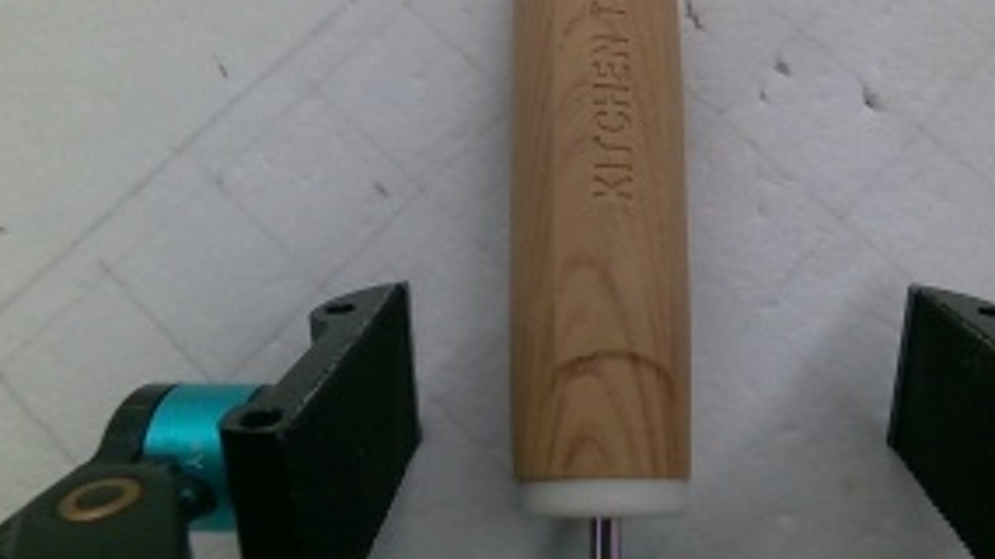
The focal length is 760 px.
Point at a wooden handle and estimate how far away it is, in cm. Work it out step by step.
Position in the image: (602, 312)
Endpoints: (514, 181), (682, 181)
Apparent size = 682 - 514 = 168 px
True size ≈ 2.1 cm
Distance from the camera = focal length * true size / apparent size = 760 * 2.1 / 168 = 9.5 cm
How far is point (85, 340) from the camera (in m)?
0.11
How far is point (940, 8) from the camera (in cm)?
12.1
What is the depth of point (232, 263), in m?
0.11
